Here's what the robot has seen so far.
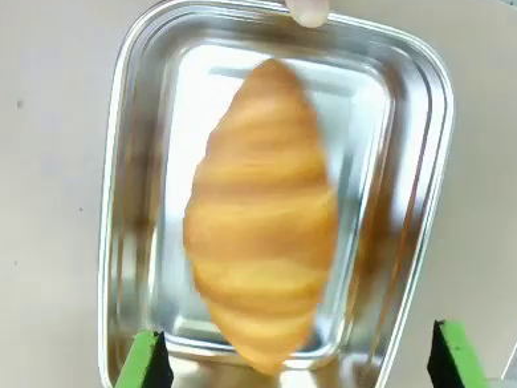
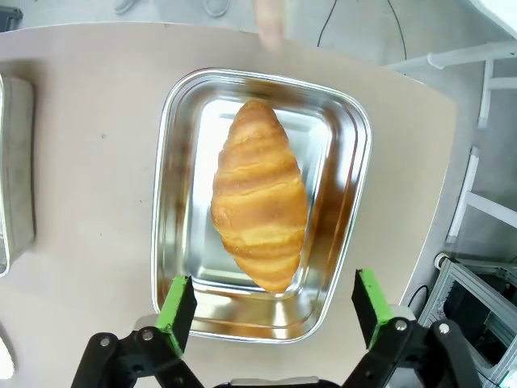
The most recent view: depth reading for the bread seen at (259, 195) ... 7 in
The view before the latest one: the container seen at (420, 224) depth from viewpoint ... 7 in
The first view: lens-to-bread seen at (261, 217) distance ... 7 in
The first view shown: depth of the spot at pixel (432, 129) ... 7 in
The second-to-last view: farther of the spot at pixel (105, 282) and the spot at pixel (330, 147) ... the spot at pixel (330, 147)
